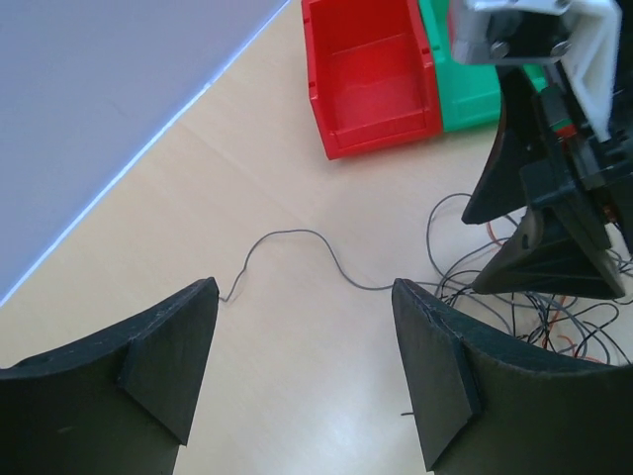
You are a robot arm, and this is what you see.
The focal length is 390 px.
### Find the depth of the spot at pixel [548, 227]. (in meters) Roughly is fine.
0.17 m

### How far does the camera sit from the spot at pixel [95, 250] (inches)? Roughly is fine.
19 in

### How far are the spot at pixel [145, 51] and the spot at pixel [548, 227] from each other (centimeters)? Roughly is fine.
48 cm

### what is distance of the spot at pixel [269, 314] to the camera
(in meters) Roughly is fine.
0.40 m

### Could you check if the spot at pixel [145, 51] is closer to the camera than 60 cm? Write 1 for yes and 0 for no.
1

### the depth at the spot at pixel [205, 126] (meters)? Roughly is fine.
0.51 m

